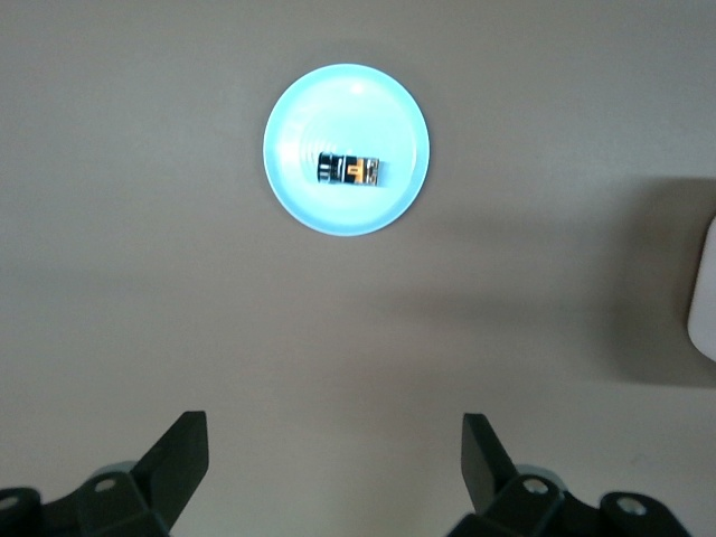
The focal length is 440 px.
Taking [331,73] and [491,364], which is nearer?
[331,73]

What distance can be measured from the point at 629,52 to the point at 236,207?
47.2 cm

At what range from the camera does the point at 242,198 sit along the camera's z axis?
51.3 cm

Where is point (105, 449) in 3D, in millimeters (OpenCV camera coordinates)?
(-351, 241, 589)

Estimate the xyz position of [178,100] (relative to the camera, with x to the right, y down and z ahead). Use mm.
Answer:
(-209, -198, 492)

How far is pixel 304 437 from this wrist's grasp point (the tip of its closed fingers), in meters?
0.45

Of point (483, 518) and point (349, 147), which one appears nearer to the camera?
point (483, 518)

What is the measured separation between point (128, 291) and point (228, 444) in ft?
0.79

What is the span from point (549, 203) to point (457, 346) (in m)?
0.20

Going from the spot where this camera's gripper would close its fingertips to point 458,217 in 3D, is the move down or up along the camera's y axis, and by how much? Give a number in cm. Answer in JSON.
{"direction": "up", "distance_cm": 12.8}

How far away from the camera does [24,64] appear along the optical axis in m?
0.49

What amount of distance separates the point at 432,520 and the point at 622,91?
591mm

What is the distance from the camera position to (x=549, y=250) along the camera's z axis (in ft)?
1.69

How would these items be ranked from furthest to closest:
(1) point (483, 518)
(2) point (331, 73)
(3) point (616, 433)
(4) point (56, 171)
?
(3) point (616, 433) → (4) point (56, 171) → (2) point (331, 73) → (1) point (483, 518)

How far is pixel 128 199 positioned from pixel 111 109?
4.08 inches

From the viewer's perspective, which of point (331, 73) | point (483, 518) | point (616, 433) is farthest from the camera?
point (616, 433)

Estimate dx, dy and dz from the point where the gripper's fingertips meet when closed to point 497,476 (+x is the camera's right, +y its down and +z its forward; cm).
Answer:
(4.7, -0.8, -4.9)

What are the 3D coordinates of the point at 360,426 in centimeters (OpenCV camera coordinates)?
(-0.1, 20.2, 57.1)

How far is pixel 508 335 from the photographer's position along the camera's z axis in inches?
21.21

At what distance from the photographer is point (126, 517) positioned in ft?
0.29

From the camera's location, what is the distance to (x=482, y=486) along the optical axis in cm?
12.6

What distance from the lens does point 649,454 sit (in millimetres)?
568

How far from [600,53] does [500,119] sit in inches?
4.91

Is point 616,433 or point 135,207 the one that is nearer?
point 135,207

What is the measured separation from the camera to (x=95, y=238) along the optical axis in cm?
52.8

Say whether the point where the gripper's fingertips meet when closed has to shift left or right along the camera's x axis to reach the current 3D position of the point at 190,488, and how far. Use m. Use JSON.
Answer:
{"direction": "left", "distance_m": 0.045}

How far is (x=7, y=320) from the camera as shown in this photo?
553mm
